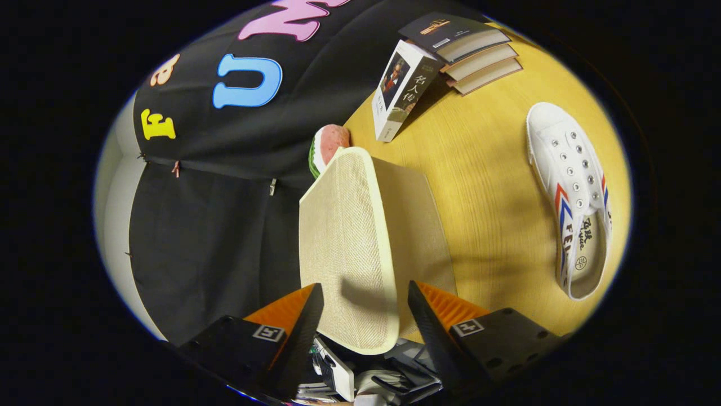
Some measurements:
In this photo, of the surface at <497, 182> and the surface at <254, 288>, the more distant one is the surface at <254, 288>.
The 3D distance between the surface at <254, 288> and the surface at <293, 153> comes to 93 cm.
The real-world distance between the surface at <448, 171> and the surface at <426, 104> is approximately 20 cm.
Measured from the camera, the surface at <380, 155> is 49 cm away.
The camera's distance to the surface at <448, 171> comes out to 30 cm.
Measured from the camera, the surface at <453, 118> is 28 cm away.
